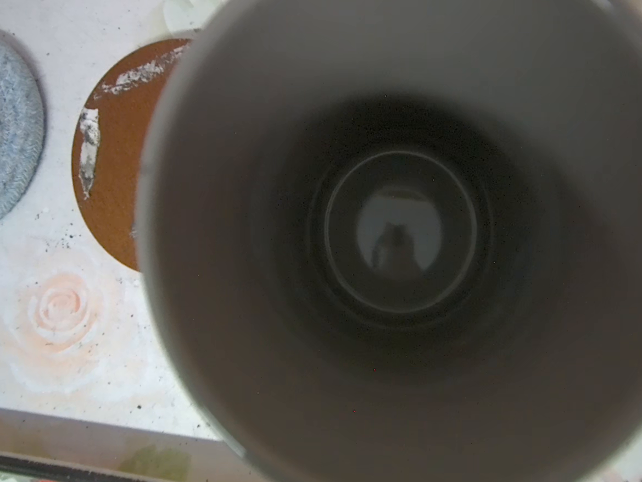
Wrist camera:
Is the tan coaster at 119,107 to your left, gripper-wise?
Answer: yep
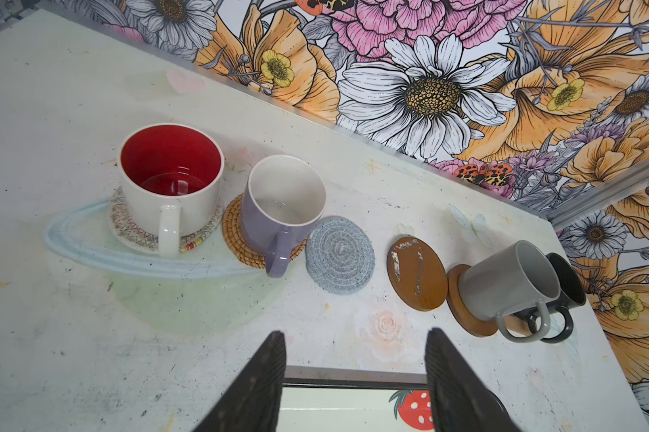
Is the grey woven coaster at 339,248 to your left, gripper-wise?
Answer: yep
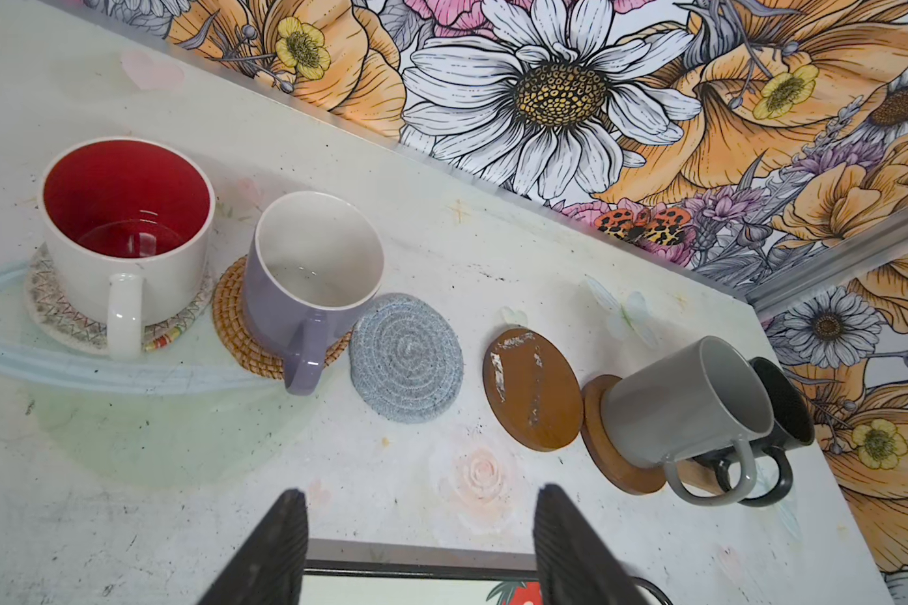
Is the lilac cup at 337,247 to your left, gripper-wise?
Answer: yep
